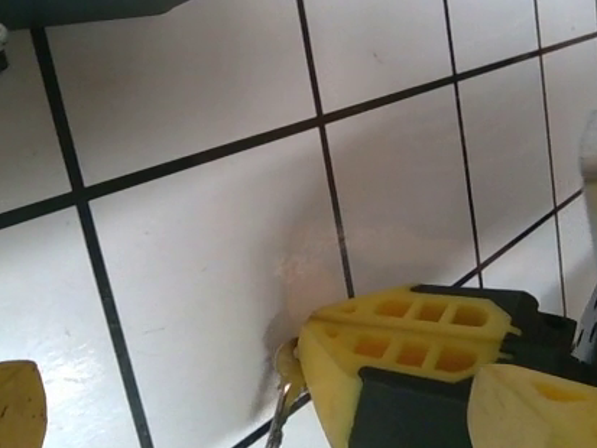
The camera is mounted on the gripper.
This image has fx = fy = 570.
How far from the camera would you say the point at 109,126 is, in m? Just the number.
0.156

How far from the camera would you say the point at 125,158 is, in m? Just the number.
0.161

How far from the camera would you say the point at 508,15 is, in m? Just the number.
0.318

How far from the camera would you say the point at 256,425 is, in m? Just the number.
0.206

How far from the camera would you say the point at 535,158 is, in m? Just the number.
0.352

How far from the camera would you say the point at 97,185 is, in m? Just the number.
0.155

